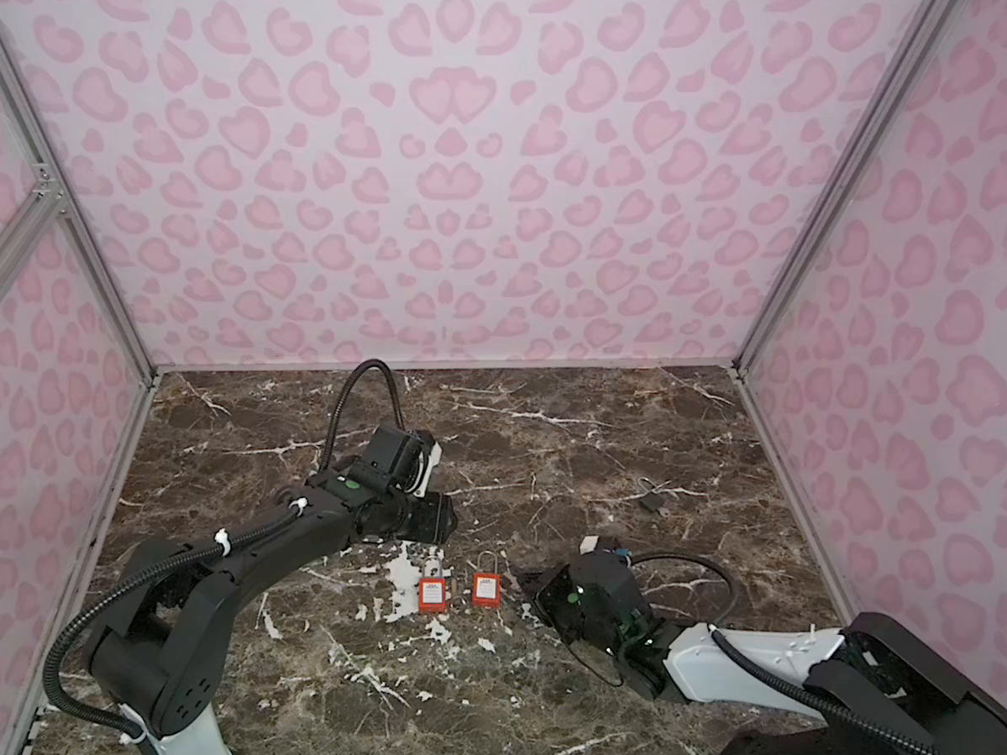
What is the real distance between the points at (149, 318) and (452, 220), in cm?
59.2
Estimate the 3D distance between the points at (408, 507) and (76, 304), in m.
0.685
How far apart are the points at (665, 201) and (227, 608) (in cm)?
91.0
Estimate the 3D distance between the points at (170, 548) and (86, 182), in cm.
73.1
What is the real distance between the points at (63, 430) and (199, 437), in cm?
21.4
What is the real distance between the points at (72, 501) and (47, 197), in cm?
47.4
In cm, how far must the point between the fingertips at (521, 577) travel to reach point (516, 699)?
16.2
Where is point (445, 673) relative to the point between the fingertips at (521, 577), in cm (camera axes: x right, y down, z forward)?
-11.1, 12.1, -4.4
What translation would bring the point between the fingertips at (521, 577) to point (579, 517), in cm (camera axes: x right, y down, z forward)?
11.4, -6.8, 11.1
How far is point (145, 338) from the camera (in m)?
1.209
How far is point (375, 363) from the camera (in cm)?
77.0
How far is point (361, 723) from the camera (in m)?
0.819
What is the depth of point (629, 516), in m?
1.019
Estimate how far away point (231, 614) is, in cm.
48.2
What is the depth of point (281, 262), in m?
1.087
